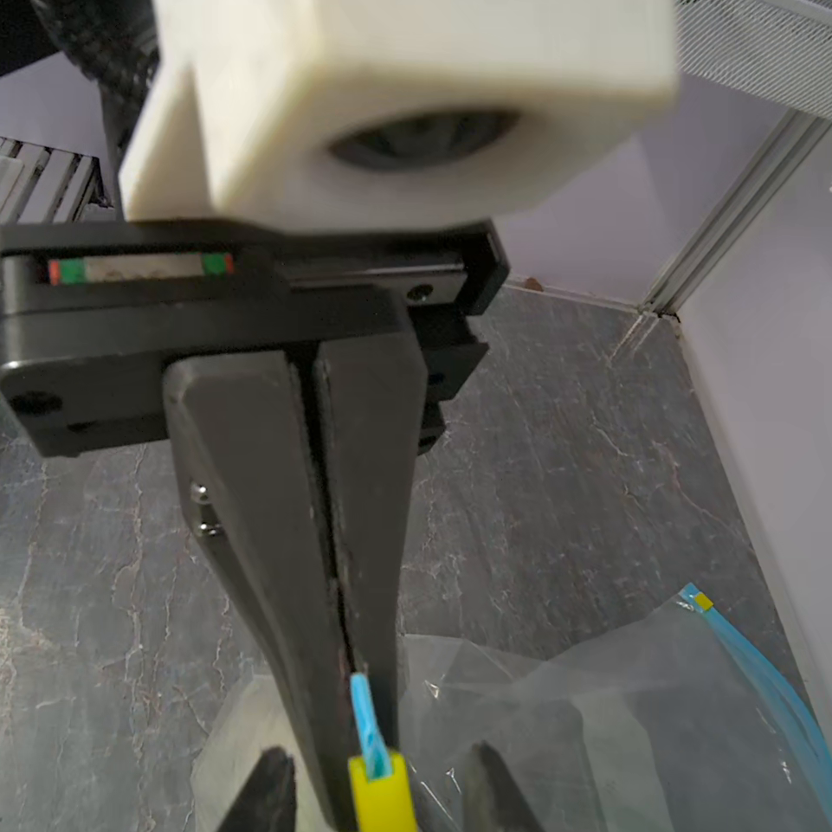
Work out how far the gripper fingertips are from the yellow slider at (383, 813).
0.4 centimeters.
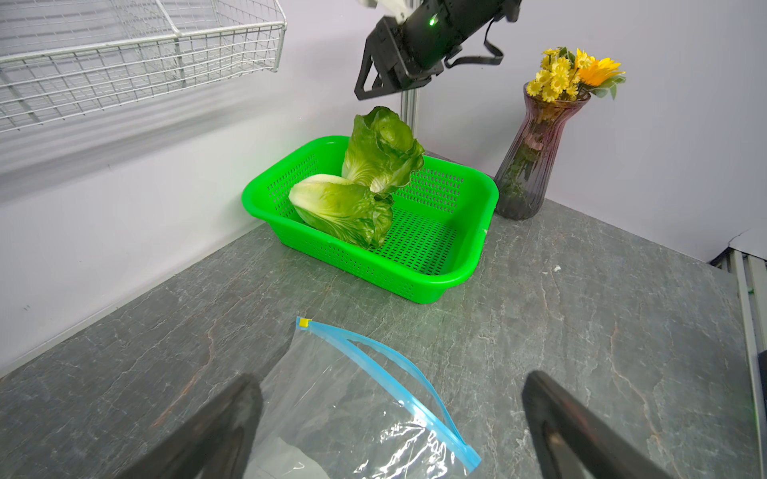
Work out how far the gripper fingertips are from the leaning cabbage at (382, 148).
36.5 centimeters.
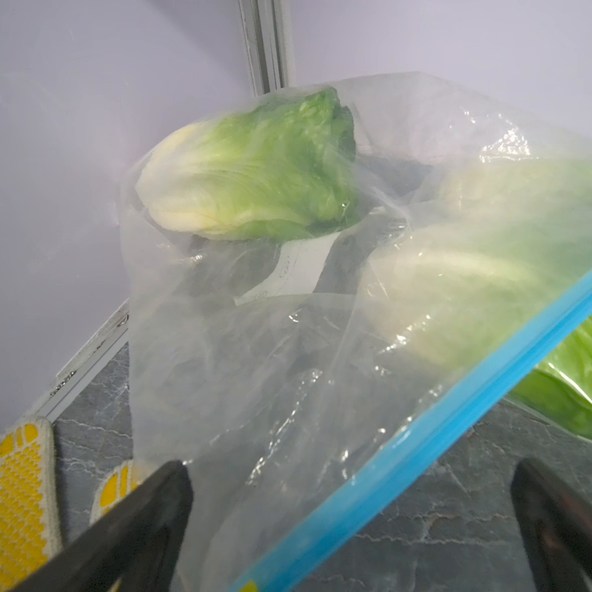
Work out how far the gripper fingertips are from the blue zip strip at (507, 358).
6.3 centimeters.
